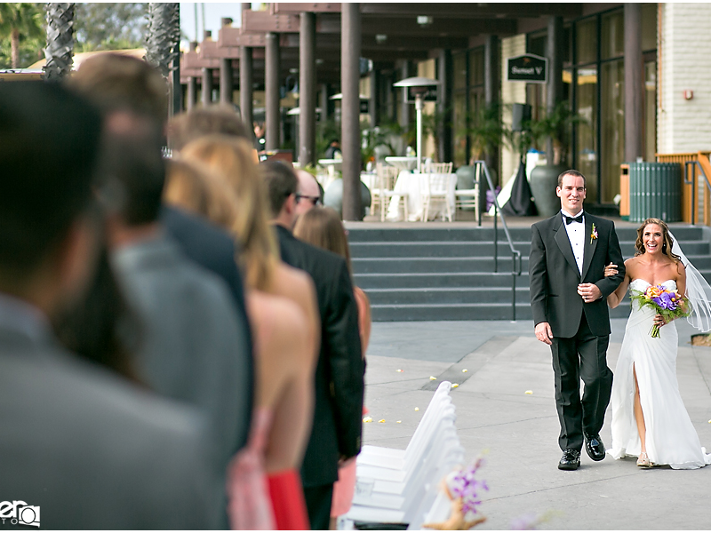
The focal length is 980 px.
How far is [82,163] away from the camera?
41.6 inches

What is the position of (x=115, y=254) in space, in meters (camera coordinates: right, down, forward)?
(-0.31, -0.02, 1.26)

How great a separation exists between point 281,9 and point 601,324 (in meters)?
16.0

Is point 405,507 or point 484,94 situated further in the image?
point 484,94

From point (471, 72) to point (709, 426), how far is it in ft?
66.0

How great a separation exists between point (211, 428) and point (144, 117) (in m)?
0.46

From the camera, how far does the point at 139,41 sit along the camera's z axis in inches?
2578

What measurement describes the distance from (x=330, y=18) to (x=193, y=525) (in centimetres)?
2251

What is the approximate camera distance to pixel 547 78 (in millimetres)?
19099

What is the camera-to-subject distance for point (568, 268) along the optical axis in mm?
6375

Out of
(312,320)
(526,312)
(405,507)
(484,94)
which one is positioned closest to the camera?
(312,320)

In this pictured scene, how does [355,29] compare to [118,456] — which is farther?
[355,29]

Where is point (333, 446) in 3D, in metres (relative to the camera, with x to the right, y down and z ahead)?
(-0.07, 0.58, 3.18)

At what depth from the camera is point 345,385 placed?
10.2ft

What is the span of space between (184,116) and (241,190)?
38 cm

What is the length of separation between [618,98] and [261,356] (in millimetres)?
18481

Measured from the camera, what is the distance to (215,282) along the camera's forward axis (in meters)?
1.36

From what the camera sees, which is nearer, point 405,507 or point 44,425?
point 44,425

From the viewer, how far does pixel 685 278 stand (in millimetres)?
6576

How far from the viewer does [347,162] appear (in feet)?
53.9

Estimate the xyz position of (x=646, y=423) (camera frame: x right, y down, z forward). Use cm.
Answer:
(184, 99, 620)

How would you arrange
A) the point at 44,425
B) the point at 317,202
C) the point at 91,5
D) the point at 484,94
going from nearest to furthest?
the point at 44,425
the point at 317,202
the point at 484,94
the point at 91,5

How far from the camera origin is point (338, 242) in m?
3.35
